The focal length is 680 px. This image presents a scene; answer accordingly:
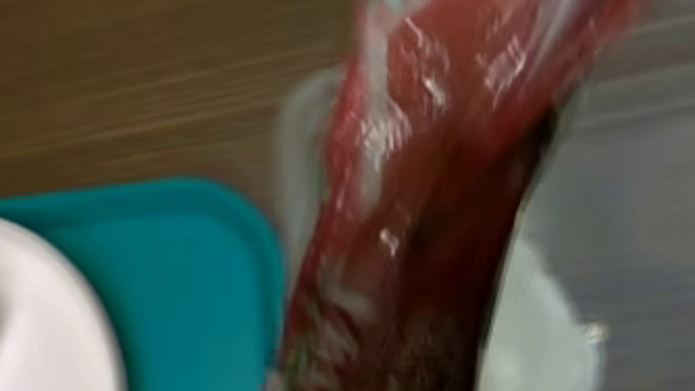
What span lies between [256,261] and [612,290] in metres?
0.145

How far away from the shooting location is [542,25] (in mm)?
84

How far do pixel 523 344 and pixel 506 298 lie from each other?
0.062 feet

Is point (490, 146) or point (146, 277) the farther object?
point (146, 277)

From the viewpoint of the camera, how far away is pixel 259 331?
0.292 m

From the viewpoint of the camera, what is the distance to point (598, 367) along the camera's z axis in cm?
27.3

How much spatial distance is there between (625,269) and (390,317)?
0.223 m

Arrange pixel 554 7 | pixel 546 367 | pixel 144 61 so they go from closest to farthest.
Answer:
1. pixel 554 7
2. pixel 546 367
3. pixel 144 61

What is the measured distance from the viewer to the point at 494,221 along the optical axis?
0.092 meters

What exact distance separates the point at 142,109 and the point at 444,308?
0.264 meters

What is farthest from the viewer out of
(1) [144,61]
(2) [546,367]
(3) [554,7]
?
(1) [144,61]

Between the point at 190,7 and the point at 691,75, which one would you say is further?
the point at 190,7

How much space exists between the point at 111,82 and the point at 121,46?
0.019m

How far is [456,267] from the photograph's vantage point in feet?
0.297

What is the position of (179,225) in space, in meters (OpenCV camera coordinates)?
(-0.077, 0.014, 0.303)

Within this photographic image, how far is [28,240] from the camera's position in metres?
0.287

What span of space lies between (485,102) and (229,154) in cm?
24.1

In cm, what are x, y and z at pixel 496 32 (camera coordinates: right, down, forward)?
(1.7, -1.9, 8.4)

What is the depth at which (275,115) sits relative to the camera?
31.7cm

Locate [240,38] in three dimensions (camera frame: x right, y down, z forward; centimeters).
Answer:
(-5.3, -7.6, 32.7)

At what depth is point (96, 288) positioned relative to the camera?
0.984ft

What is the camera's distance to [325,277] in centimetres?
8.3
